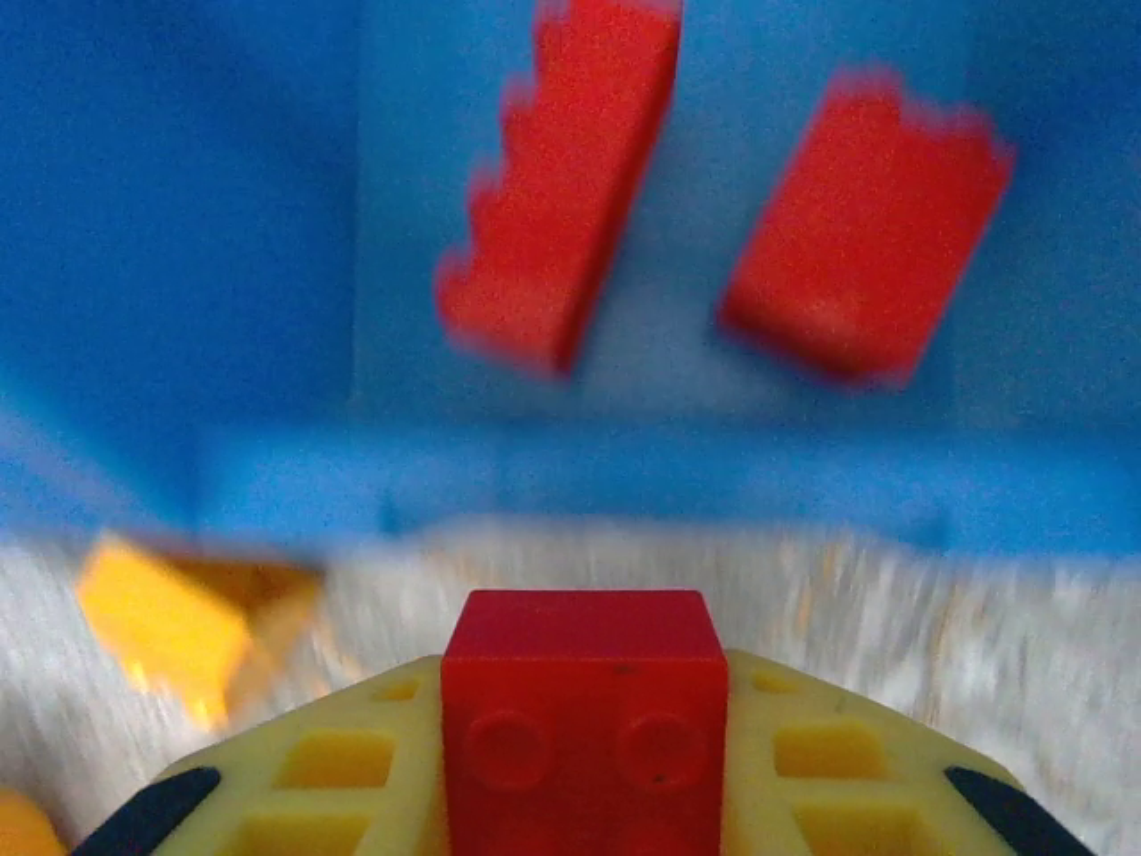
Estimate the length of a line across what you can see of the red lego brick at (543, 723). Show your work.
Physical size ≈ 2.9 cm
Edge pixels: (444, 723), (724, 723)
Apparent size = 724 - 444 = 280 px
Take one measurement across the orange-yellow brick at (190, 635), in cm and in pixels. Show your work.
Physical size ≈ 2.8 cm
Edge pixels: (181, 697), (203, 556)
Apparent size = √((203 - 181)² + (697 - 556)²) = 143 px
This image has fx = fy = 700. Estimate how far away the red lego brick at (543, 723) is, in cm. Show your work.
Depth = focal length · physical size / apparent size = 700 · 2.9 / 280 = 7.2 cm
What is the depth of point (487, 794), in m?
0.071
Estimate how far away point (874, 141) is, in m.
0.111
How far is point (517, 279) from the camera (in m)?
0.115
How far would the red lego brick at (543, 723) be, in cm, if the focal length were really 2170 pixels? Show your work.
Depth = focal length · physical size / apparent size = 2170 · 2.9 / 280 = 22.5 cm
